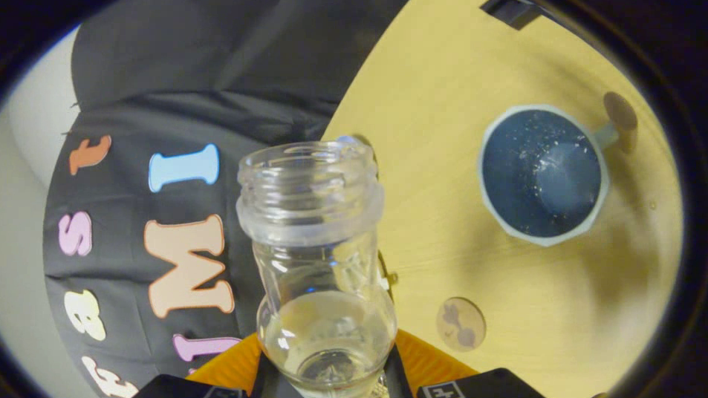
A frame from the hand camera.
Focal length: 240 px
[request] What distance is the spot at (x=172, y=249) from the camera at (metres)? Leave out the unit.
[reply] 0.603
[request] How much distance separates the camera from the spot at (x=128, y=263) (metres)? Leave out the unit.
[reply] 0.527
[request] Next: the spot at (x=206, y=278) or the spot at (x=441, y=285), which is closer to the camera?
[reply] spot at (x=441, y=285)
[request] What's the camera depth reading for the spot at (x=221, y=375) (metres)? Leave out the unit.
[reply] 0.065
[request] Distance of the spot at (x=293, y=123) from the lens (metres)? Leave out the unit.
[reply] 0.978
